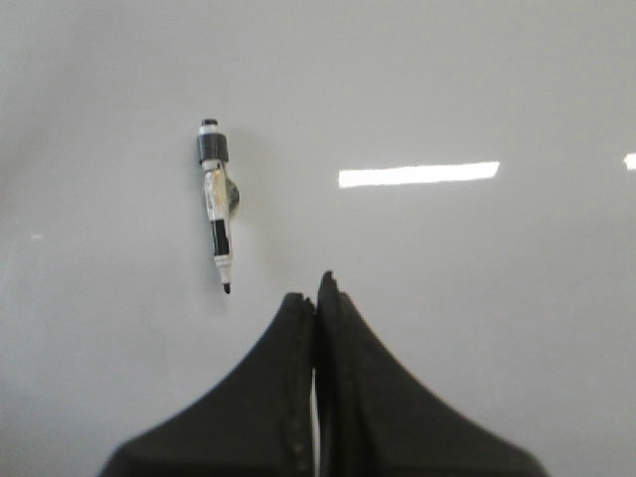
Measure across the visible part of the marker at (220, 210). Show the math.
True size ~ 13.8 cm
Edge pixels: (209, 120), (230, 289)
Size in the image = sqrt((230 - 209)**2 + (289 - 120)**2) = 170 px
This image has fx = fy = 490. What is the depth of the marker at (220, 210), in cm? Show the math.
Depth = focal length * true size / size in the image = 490 * 13.8 / 170 = 39.8 cm
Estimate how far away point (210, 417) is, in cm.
6.6
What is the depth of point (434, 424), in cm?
6.7
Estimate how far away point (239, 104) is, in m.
0.41
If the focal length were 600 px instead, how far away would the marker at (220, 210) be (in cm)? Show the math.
Depth = focal length * true size / size in the image = 600 * 13.8 / 170 = 48.7 cm
